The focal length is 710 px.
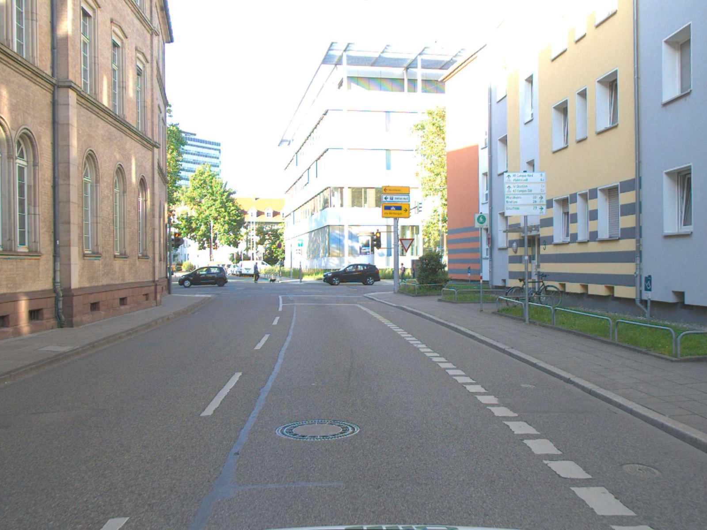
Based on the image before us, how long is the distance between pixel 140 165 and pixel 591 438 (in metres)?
22.1

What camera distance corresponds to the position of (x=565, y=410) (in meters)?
7.43

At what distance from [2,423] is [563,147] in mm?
18704

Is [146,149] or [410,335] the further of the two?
[146,149]

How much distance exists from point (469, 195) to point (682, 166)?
2493cm

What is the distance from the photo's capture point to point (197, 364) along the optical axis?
11541 mm

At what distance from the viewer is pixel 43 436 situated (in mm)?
6795

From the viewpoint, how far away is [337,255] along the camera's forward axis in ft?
240

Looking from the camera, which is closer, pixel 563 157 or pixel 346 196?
pixel 563 157

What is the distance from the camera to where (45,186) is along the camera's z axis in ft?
57.8

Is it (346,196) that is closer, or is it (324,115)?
(346,196)

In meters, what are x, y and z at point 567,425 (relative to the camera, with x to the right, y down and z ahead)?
(2.06, 1.47, 6.84)

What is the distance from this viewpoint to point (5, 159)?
15.7 m

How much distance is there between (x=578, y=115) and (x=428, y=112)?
43.2 metres

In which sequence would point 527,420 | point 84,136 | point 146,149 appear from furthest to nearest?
point 146,149, point 84,136, point 527,420

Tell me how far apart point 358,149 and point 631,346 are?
63200 millimetres

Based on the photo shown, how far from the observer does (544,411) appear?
7.38 meters

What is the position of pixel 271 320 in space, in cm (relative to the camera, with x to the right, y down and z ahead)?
(-234, 151, 2044)

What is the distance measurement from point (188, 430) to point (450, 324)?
39.3ft

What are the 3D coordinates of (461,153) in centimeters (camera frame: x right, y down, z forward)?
(622, -616, 4112)

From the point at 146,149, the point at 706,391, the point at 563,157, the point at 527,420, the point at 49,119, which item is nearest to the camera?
the point at 527,420

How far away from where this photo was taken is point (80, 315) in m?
18.6

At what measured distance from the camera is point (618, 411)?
7441mm
